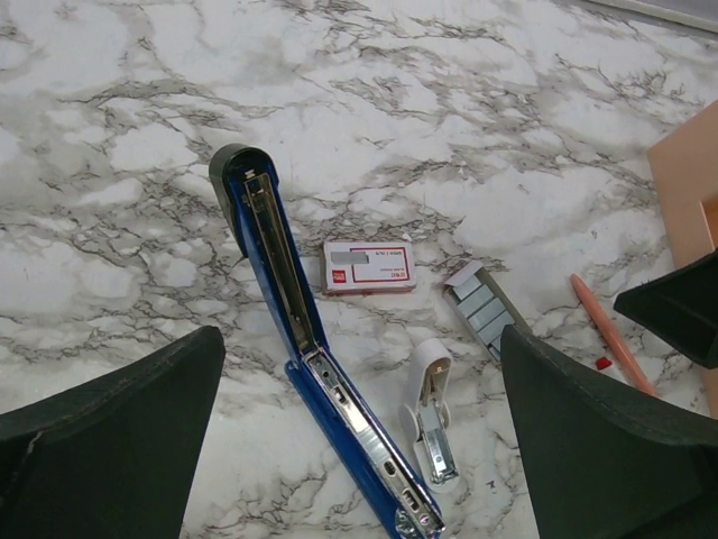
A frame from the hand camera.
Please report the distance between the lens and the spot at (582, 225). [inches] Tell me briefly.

Its depth is about 17.2 inches.

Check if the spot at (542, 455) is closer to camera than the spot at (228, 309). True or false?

true

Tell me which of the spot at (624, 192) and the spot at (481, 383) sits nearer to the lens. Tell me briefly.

The spot at (481, 383).

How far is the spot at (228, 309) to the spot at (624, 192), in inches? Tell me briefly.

I get 15.2 inches.

